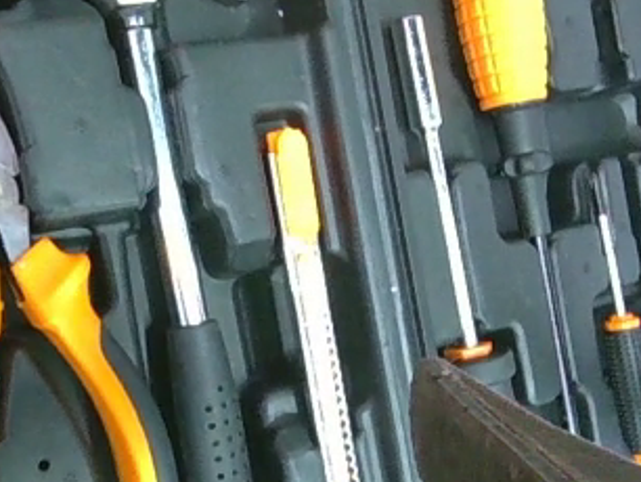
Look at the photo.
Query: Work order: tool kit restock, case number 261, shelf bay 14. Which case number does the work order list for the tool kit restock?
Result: The work order lists case number 261.
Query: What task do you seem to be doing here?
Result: You seem to be reaching over an open tool case, perhaps to pick up or put back a tool.
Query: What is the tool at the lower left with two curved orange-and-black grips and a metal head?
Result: A pair of pliers
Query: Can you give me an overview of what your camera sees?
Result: You are looking down at an open dark molded tool case with hand tools set in its fitted slots. Many of the tools have orange and black grips with shiny metal shafts, and there is a slim orange-and-silver knife near the middle. A dark brownish shape, likely part of your gripper, reaches in at the bottom right.
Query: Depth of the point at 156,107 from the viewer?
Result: 20.2 cm
